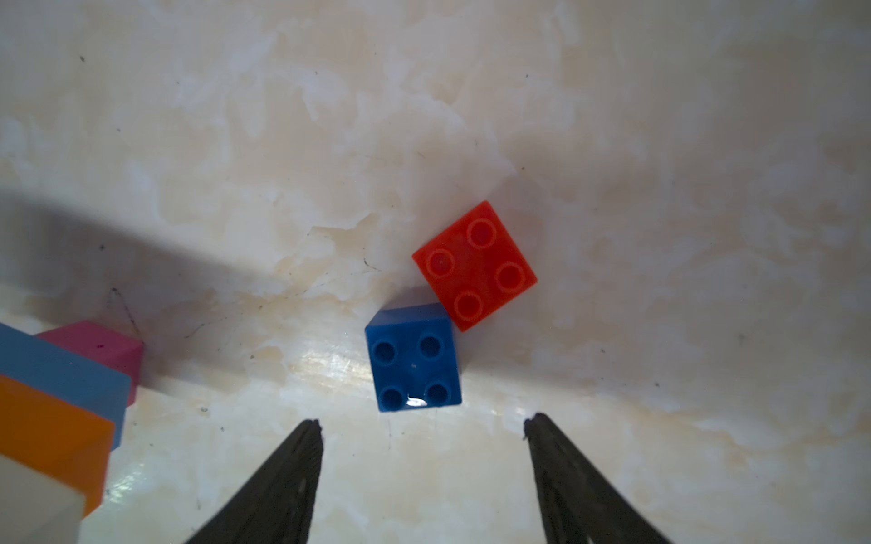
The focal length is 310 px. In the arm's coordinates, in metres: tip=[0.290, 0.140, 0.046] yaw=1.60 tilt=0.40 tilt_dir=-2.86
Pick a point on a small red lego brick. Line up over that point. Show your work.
Small red lego brick: pixel (473, 265)
Going straight down, the gripper lands at: (432, 408)
Gap right in the picture ≈ 0.013 m
Gap up in the picture ≈ 0.049 m
Picture right, in the arm's axes = (cos(yaw), sin(yaw)) = (cos(1.60), sin(1.60)) = (-0.029, 1.000)
Picture up, in the arm's axes = (-sin(yaw), cos(yaw)) = (-1.000, -0.029)
Move = gap right * picture right + gap up * picture up = 0.013 * (-0.029, 1.000) + 0.049 * (-1.000, -0.029) = (-0.049, 0.012) m
Goal = tip + move = (0.290, 0.140) + (-0.049, 0.012) = (0.241, 0.152) m
Distance to move = sqrt((-0.049)^2 + 0.012^2) = 0.050 m
Lined up before the move (within 0.02 m)? 0.050 >= 0.02, so no
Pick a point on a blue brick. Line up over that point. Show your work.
Blue brick: pixel (409, 335)
Going straight down, the gripper lands at: (432, 408)
Gap right in the picture ≈ -0.008 m
Gap up in the picture ≈ 0.024 m
Picture right, in the arm's axes = (cos(yaw), sin(yaw)) = (cos(1.60), sin(1.60)) = (-0.029, 1.000)
Picture up, in the arm's axes = (-sin(yaw), cos(yaw)) = (-1.000, -0.029)
Move = gap right * picture right + gap up * picture up = -0.008 * (-0.029, 1.000) + 0.024 * (-1.000, -0.029) = (-0.024, -0.009) m
Goal = tip + move = (0.290, 0.140) + (-0.024, -0.009) = (0.266, 0.131) m
Distance to move = sqrt((-0.024)^2 + (-0.009)^2) = 0.026 m
Lined up before the move (within 0.02 m)? 0.026 >= 0.02, so no
